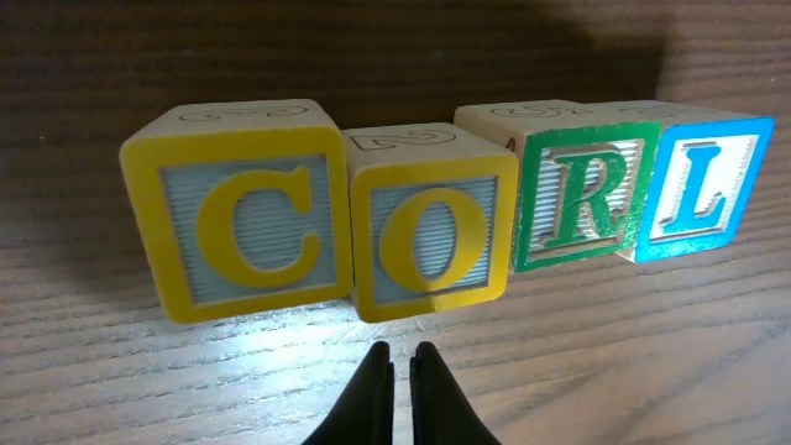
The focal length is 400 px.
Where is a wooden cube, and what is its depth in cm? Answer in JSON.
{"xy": [235, 166], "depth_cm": 5.6}
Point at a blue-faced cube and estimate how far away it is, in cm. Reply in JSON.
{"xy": [714, 140], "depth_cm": 8.0}
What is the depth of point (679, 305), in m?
0.148
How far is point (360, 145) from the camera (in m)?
0.073
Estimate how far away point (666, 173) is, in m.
0.080
